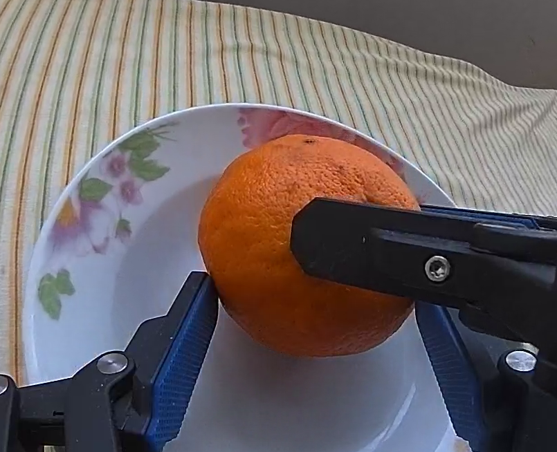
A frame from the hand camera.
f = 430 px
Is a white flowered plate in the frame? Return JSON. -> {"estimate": true}
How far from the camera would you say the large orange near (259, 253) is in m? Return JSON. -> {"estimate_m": 0.109}
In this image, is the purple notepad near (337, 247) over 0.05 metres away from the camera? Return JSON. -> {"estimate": null}
